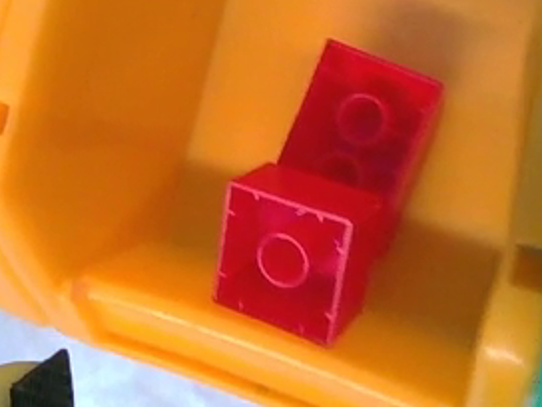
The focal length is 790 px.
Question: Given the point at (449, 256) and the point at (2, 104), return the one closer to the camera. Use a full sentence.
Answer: Between the point at (2, 104) and the point at (449, 256), the nearer to the camera turns out to be the point at (2, 104).

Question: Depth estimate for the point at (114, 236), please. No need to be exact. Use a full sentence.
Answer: Along the camera's viewing axis, the point at (114, 236) is 8 inches out.

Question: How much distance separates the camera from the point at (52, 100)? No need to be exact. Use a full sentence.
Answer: The distance from the camera to the point at (52, 100) is 7 inches.

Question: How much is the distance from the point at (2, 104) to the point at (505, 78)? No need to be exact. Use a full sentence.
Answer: A straight line from the point at (2, 104) to the point at (505, 78) would be 5 inches long.

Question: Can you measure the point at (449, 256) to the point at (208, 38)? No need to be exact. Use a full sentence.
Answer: A string stretched from the point at (449, 256) to the point at (208, 38) would measure 4 inches.

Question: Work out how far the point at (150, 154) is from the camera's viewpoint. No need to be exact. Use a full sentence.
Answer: Judging by eye, the point at (150, 154) is 9 inches from the camera.

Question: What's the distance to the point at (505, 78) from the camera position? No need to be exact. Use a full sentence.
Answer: From where the picture was taken, the point at (505, 78) is about 8 inches away.

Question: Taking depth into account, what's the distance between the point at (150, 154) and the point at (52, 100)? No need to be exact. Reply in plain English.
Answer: Straight-line distance, the point at (150, 154) to the point at (52, 100): 2 inches.

